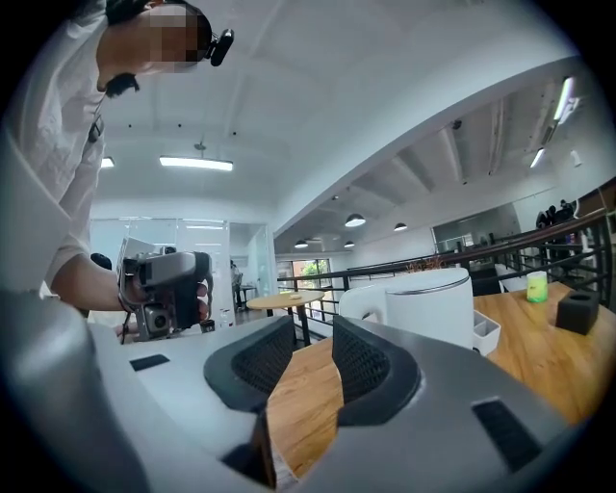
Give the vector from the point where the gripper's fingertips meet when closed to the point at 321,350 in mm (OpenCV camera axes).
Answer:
(57, 324, 355)

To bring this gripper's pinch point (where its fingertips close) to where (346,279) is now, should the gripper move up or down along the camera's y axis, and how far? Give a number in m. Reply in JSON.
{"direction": "down", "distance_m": 0.385}

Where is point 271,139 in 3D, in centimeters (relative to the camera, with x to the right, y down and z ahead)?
(-77.9, -230.6, 267.7)

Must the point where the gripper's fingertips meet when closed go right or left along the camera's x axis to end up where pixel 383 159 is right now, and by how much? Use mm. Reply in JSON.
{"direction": "right", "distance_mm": 894}

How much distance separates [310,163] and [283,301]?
7.619 feet

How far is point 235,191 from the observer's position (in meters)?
3.34

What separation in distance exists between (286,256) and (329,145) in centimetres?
484.6

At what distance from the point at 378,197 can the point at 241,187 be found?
487.3 cm

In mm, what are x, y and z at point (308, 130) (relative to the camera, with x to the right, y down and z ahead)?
(9, -2289, 2436)

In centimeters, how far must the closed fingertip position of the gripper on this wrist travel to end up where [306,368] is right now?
41.3

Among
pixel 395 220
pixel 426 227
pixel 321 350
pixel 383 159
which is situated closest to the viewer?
pixel 321 350

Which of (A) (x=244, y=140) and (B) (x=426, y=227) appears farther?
(B) (x=426, y=227)

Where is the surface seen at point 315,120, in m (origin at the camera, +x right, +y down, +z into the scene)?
(0.135, -2.355, 2.236)

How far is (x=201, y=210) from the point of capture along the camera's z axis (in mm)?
2862

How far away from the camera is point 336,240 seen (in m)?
7.23

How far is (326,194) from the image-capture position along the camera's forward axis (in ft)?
7.32

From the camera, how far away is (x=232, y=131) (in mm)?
2265

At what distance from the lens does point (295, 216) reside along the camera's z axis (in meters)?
2.91

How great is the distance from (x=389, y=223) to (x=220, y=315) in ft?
23.99

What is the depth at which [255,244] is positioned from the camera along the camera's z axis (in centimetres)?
426.3

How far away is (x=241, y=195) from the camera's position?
3407 mm

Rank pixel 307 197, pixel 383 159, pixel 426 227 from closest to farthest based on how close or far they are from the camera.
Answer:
pixel 383 159 < pixel 307 197 < pixel 426 227

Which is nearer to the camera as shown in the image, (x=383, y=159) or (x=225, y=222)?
(x=383, y=159)

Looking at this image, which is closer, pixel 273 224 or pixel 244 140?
pixel 244 140

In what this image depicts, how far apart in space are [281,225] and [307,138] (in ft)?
6.48

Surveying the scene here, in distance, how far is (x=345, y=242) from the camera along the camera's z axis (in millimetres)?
7492

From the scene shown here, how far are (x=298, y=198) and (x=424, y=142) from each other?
141.62 inches
